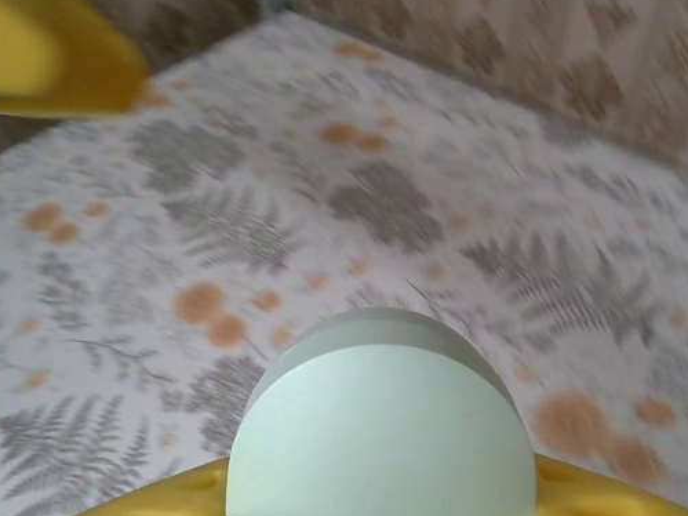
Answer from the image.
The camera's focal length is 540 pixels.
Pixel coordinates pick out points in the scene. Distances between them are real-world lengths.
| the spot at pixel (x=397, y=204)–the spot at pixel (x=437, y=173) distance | 5.7 centimetres |
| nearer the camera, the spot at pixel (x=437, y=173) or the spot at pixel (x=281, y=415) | The spot at pixel (x=281, y=415) |
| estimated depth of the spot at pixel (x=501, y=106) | 57.3 centimetres |
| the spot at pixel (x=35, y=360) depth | 42.2 centimetres |
